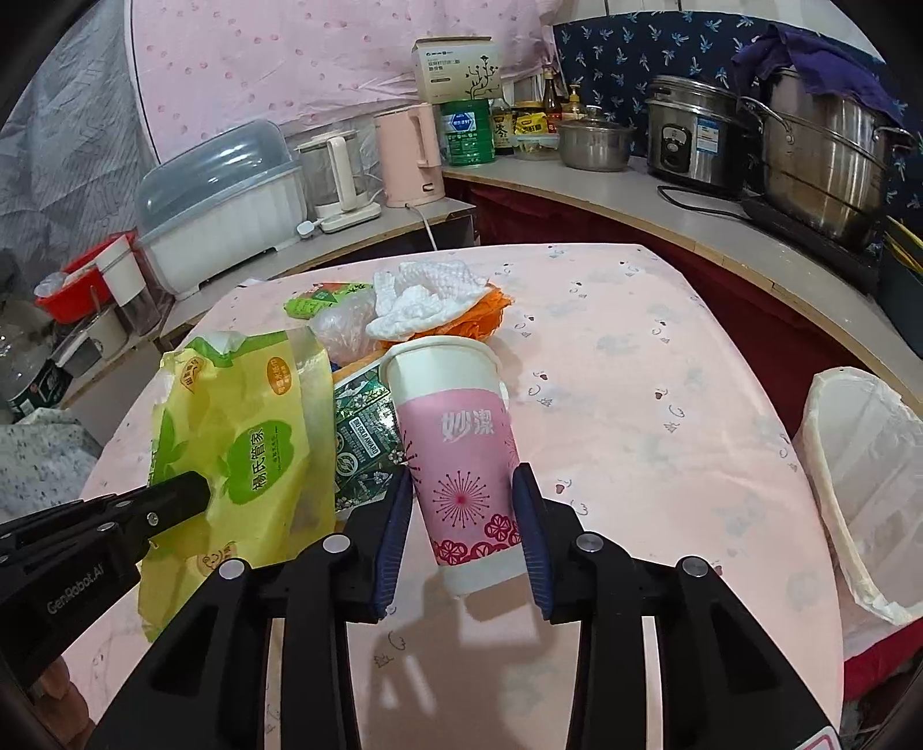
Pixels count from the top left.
> Would the left-right distance between the pink paper cup and the grey translucent lid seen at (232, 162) start shrinking if the pink paper cup rolled toward the right of the picture?
No
> If the pink kettle were put where the pink paper cup is and the pink paper cup where the pink kettle is, would the pink paper cup be moving away from the camera?
Yes
> Would a robot be mistaken if it reported that the grey translucent lid appears right of the pink kettle in the camera image?
Yes
> If the camera moved only as far as the pink kettle is away, would it still fall short of the pink paper cup?
No
> Reading the image from its top edge downward, does the grey translucent lid come after the pink paper cup?
No
